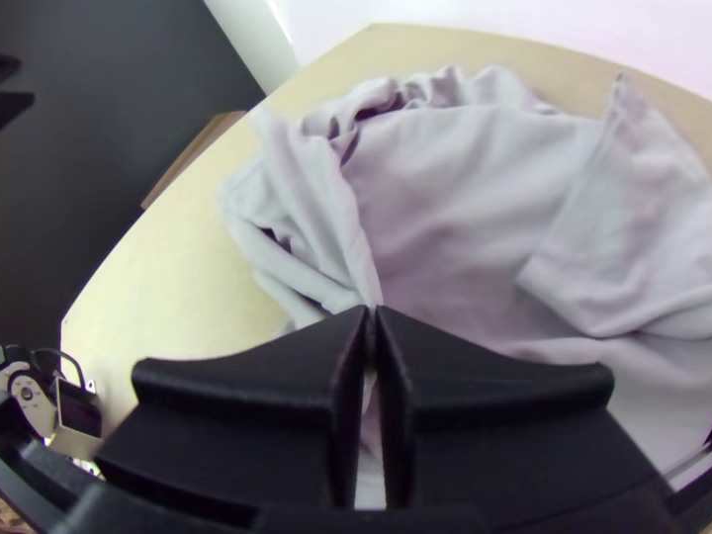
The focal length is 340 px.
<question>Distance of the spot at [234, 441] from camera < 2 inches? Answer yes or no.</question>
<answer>yes</answer>
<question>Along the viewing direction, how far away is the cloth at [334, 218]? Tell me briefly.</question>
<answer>I'd estimate 6.6 inches.</answer>
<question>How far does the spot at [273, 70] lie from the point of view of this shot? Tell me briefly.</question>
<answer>The spot at [273, 70] sits about 41.1 inches away.</answer>
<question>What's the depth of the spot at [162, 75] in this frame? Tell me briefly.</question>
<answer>Roughly 40.2 inches.</answer>
